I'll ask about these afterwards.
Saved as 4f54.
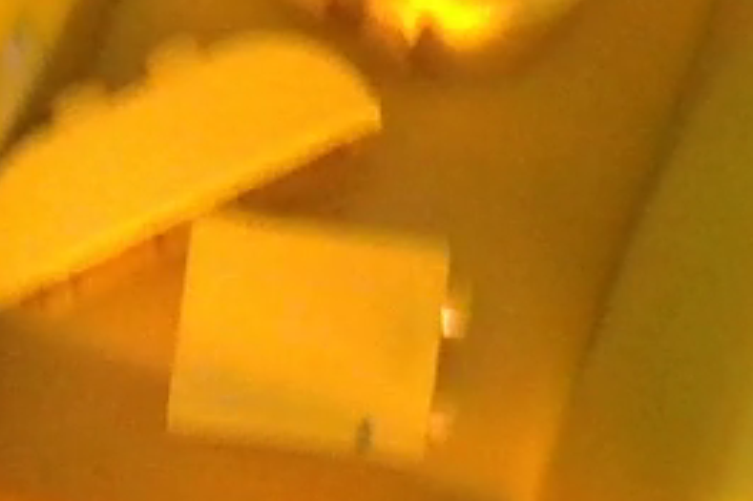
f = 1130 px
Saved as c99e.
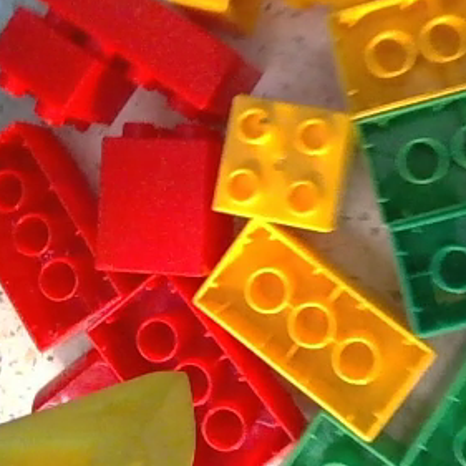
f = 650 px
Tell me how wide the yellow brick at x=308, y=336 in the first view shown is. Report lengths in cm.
3.9 cm.

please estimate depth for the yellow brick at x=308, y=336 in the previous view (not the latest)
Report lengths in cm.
16.4 cm.

